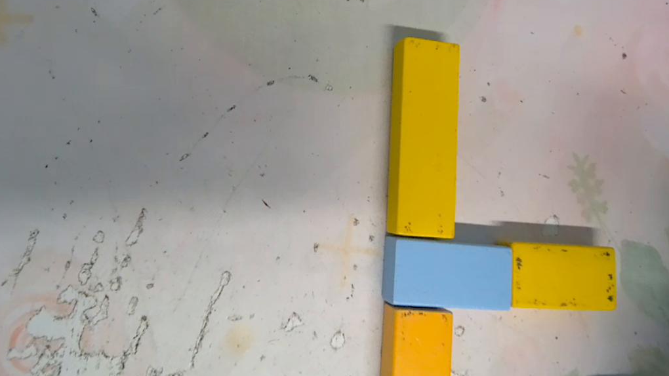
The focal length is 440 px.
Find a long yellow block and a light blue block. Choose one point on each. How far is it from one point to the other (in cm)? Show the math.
Long yellow block: at (423, 86), depth ≈ 21.3 cm
Light blue block: at (445, 275), depth ≈ 20.5 cm
Difference in the image plane ≈ 8.3 cm
Depth difference = 21.3 − 20.5 = 0.8 cm
Total distance = √(difference in the image plane² + depth difference²) = √(8.3² + 0.8²) = 8.3 cm
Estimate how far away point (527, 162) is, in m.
0.236
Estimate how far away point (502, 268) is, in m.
0.210
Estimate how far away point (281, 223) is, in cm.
20.8
